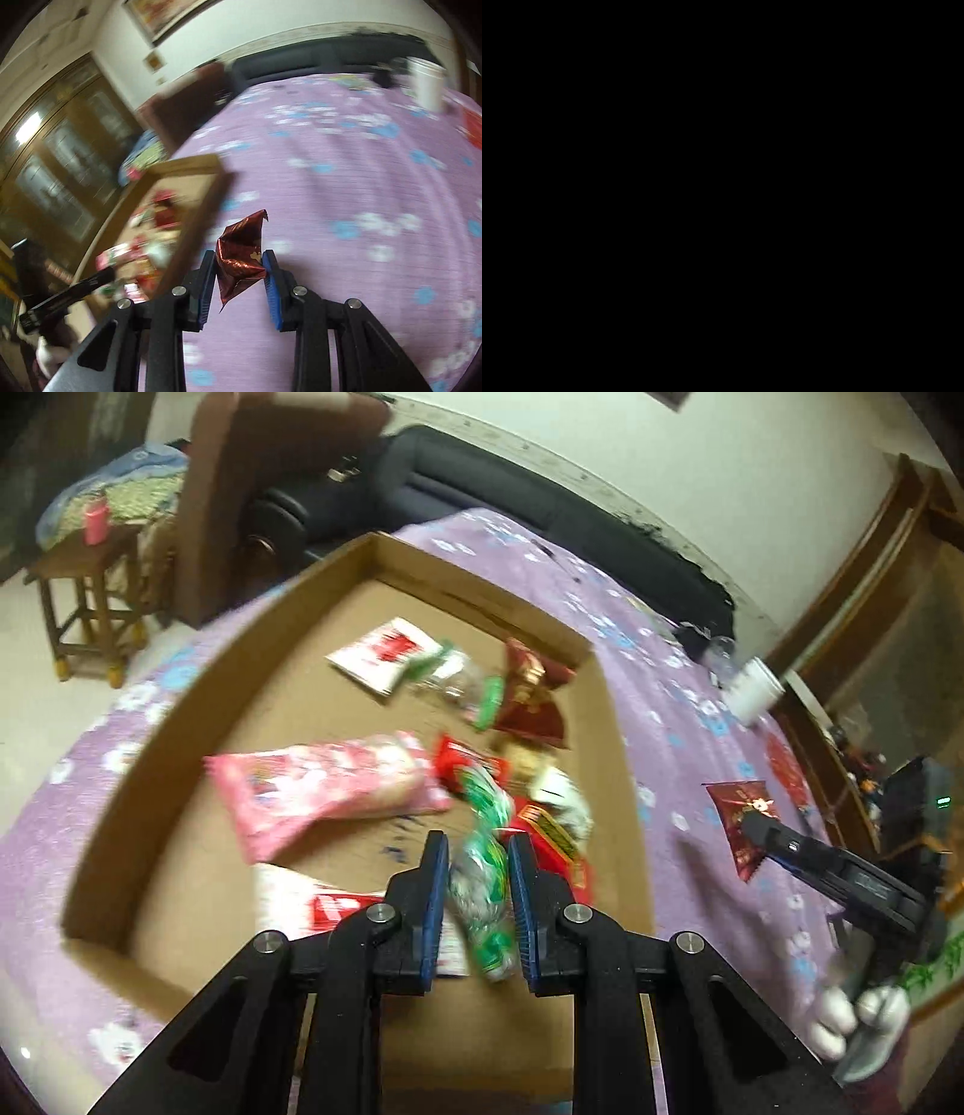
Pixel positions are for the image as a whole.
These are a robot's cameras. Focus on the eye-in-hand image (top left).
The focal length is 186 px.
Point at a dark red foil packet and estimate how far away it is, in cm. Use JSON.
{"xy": [241, 256], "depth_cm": 10.9}
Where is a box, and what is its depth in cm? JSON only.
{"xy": [199, 211], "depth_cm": 23.0}
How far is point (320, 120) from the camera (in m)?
0.285
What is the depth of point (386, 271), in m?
0.115
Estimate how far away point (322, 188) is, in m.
0.201
